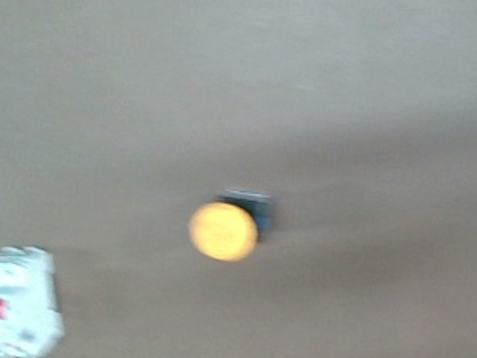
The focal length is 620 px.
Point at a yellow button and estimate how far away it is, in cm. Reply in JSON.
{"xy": [224, 233], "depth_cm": 41.5}
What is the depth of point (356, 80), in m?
0.458
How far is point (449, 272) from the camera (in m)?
0.498
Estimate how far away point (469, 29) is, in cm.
44.6
